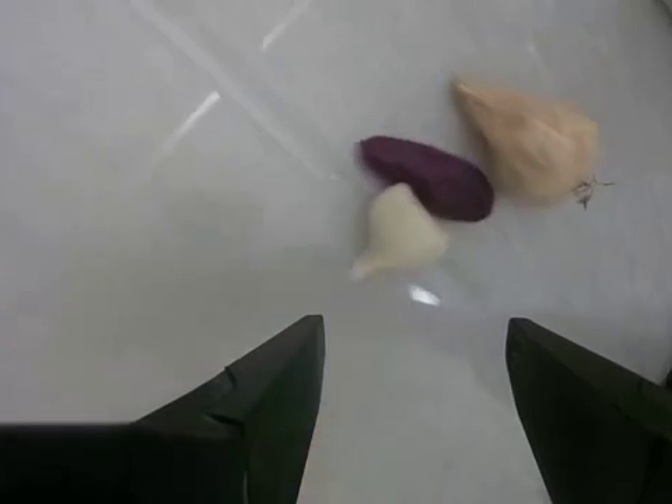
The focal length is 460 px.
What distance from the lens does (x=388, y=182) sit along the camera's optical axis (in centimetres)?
19.7

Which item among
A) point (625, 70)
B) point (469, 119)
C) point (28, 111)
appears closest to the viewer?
point (28, 111)

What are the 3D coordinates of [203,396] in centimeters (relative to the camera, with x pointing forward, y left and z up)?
(6.8, 1.9, -2.1)

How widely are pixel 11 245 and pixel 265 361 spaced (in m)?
0.131

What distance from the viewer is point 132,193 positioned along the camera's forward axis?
173 mm

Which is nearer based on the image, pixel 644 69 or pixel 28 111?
pixel 28 111

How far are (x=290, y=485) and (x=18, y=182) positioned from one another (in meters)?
0.144

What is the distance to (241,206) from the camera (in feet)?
0.601

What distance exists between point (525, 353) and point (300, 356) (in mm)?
47

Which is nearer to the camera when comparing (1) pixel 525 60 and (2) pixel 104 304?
(2) pixel 104 304

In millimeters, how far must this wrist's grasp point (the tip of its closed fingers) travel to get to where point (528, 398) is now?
27

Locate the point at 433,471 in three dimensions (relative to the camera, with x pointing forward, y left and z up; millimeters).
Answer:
(212, -47, -105)

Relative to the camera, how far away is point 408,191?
6.87 inches

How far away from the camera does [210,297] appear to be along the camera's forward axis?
0.599ft

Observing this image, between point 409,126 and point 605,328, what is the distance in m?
0.154

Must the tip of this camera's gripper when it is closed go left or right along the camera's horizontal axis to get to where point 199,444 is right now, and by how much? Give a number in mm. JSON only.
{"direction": "left", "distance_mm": 35}

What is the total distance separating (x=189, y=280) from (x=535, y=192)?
0.144 m

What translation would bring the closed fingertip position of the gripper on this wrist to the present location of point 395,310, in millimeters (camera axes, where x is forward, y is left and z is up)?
(95, -6, -7)

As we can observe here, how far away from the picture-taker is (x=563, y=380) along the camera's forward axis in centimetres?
7.7

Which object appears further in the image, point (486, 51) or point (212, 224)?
point (486, 51)

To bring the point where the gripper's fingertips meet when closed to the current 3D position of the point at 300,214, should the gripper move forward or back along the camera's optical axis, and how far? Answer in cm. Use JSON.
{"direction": "forward", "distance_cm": 8.2}

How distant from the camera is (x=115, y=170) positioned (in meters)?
0.171

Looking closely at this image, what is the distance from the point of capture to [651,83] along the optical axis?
0.764 ft

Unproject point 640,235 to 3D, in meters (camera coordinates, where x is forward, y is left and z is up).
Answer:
(0.237, -0.169, 0.009)

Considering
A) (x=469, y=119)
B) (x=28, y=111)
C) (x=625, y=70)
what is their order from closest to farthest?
(x=28, y=111) < (x=469, y=119) < (x=625, y=70)

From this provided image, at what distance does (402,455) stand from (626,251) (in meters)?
0.162

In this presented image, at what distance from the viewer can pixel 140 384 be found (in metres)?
0.178
